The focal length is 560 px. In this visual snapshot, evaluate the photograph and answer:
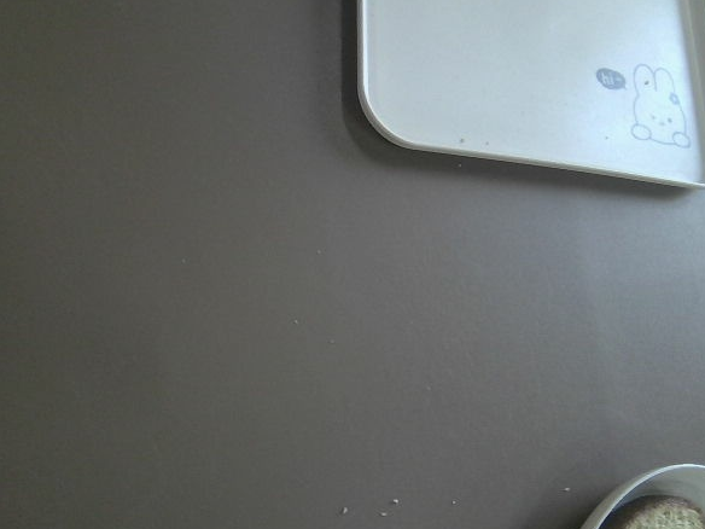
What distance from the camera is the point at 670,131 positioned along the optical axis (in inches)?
16.79

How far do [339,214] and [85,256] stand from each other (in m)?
0.128

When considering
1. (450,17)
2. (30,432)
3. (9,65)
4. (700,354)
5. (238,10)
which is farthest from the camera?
(700,354)

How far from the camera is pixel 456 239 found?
1.091 ft

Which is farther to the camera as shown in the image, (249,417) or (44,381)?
(249,417)

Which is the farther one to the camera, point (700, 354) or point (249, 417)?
point (700, 354)

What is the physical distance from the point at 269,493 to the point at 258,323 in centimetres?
8.0

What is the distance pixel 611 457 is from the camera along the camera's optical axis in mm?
344

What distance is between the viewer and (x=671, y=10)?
458 mm

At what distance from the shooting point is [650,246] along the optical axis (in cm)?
39.4

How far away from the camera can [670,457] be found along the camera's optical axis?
14.28 inches

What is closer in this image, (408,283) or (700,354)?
(408,283)

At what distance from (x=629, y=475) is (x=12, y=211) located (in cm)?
36.8

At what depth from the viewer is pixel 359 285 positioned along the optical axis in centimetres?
30.2

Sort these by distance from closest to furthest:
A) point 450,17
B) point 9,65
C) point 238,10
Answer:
point 9,65 < point 238,10 < point 450,17

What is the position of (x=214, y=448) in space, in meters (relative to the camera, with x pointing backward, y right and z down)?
(-0.257, -0.064, 0.085)

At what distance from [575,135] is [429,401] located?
0.212m

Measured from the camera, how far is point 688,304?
39.8cm

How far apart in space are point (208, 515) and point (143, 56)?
0.223m

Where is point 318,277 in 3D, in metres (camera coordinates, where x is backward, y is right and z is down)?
(-0.293, -0.018, 0.007)

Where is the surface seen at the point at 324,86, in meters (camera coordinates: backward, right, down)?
(-0.317, -0.016, -0.100)

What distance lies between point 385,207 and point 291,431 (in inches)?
5.19

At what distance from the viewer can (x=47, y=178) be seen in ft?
0.828
